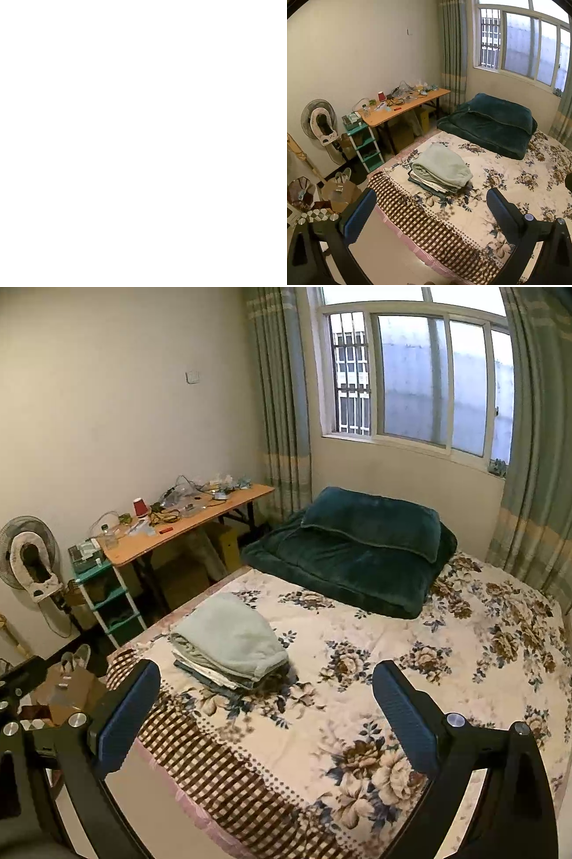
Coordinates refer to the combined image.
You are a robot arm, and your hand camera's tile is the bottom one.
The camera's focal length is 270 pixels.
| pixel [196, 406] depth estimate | 1.60 m |
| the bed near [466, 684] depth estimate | 0.75 m |
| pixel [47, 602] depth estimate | 1.11 m |
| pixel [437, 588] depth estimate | 1.16 m |
